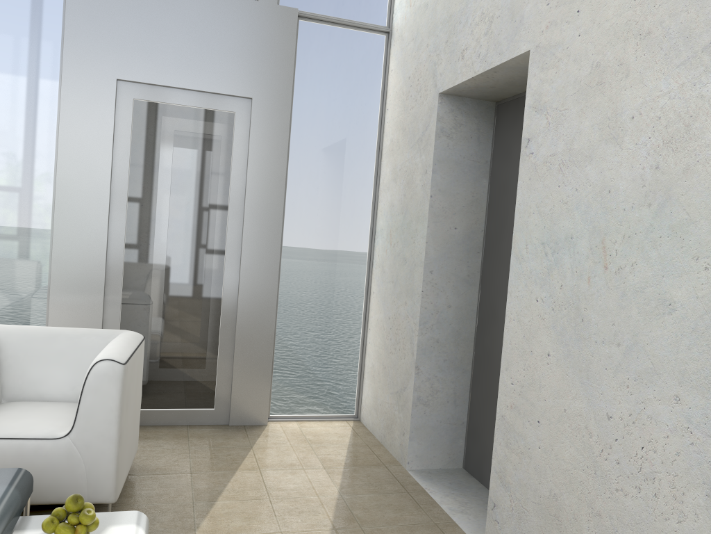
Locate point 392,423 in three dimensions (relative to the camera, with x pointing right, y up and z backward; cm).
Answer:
(22, -94, -372)

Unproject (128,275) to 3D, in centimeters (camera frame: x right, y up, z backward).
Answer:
(-139, -5, -378)

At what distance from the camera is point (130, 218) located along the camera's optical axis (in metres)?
3.76

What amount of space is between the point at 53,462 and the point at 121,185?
177 cm

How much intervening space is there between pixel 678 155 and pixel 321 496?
2.22m

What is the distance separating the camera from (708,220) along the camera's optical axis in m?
1.62

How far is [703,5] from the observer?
1680mm

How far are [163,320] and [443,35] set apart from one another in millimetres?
2371

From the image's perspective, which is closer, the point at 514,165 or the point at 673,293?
the point at 673,293

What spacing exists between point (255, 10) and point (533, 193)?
2353 mm

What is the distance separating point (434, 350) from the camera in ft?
11.4

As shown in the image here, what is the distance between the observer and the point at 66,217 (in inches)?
143

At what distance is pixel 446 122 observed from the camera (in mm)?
3392

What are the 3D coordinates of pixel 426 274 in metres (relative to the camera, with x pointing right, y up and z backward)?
(0.40, -0.04, -3.42)

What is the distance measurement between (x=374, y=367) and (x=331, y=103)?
5.88 feet

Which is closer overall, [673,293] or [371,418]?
[673,293]

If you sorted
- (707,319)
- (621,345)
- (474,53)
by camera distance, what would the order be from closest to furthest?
(707,319)
(621,345)
(474,53)

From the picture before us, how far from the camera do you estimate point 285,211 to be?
4104 millimetres

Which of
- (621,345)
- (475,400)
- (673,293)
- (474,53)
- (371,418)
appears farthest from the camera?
(371,418)

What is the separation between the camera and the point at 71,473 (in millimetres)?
2538

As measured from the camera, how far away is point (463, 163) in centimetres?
344

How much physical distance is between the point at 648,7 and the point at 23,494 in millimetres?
2523

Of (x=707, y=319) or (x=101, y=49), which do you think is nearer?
(x=707, y=319)
